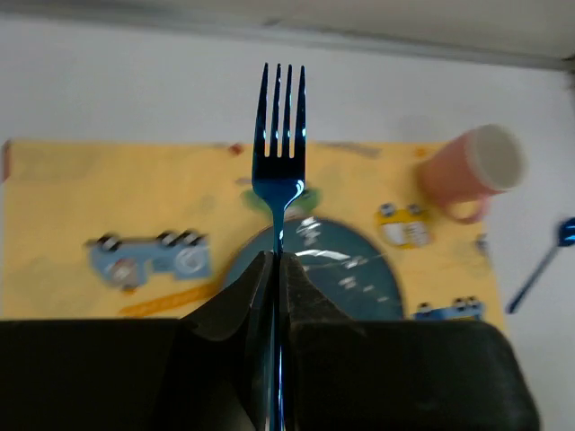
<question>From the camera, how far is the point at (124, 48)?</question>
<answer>39.1 centimetres</answer>
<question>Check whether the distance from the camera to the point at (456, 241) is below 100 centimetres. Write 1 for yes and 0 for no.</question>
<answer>1</answer>
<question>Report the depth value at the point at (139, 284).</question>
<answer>34.2 centimetres</answer>
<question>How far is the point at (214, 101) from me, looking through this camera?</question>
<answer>41.0 centimetres</answer>
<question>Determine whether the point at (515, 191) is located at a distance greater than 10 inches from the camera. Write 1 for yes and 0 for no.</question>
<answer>1</answer>
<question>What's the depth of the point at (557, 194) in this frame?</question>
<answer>56.1 centimetres</answer>
